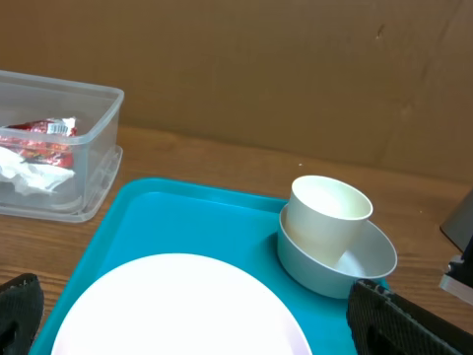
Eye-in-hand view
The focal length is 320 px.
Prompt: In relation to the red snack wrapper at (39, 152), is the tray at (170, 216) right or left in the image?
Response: right

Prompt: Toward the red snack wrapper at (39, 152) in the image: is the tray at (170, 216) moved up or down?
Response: up

